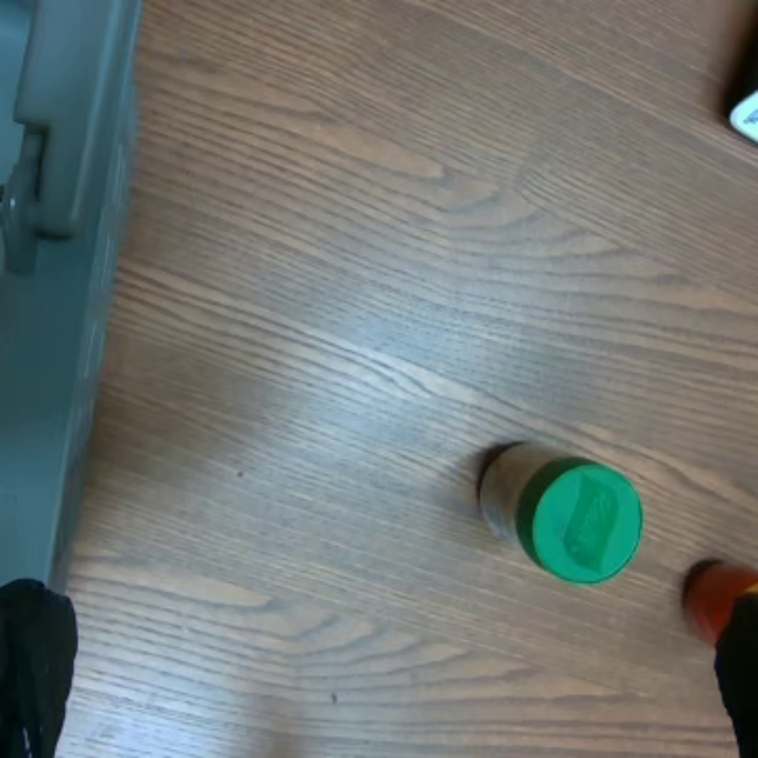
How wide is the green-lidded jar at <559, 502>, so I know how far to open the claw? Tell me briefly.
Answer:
Maybe 0.059 metres.
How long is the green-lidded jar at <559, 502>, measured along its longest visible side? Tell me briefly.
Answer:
around 0.101 metres
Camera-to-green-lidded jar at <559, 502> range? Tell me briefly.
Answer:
Roughly 0.360 metres.
